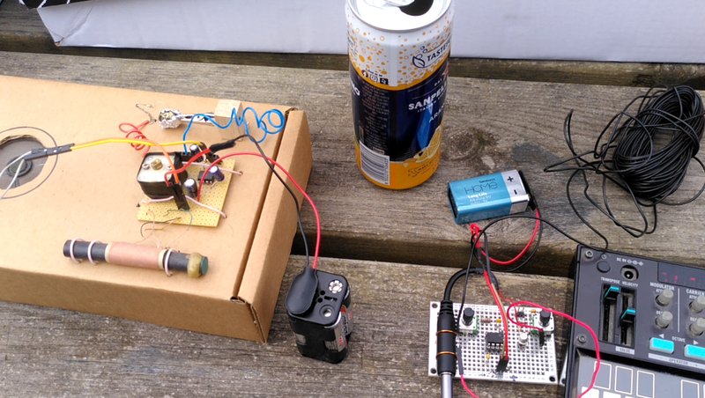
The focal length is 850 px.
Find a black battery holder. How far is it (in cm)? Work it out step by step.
Location: (320, 314)
Opposite edges: (312, 269), (328, 361)
Apparent size = √((328 − 312)² + (361 − 269)²) = 93 px
Physical size ≈ 5.0 cm
Depth = focal length × physical size / apparent size = 850 × 5.0 / 93 = 45.7 cm
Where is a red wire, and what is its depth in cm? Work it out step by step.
Location: (294, 184)
Opposite edges: (221, 156), (320, 227)
Apparent size = √((320 − 221)² + (227 − 156)²) = 122 px
Physical size ≈ 6.8 cm
Depth = focal length × physical size / apparent size = 850 × 6.8 / 122 = 47.4 cm
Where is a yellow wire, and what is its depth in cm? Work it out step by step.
Location: (130, 142)
Opposite edges: (71, 147), (199, 142)
Apparent size = √((199 − 71)² + (147 − 142)²) = 128 px
Physical size ≈ 7.5 cm
Depth = focal length × physical size / apparent size = 850 × 7.5 / 128 = 49.8 cm
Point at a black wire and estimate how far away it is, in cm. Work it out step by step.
Location: (290, 193)
Opposite edges: (248, 135), (309, 263)
Apparent size = √((309 − 248)² + (263 − 135)²) = 142 px
Physical size ≈ 8.2 cm
Depth = focal length × physical size / apparent size = 850 × 8.2 / 142 = 49.1 cm
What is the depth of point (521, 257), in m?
0.518
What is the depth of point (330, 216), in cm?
53.3
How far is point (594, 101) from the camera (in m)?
0.576
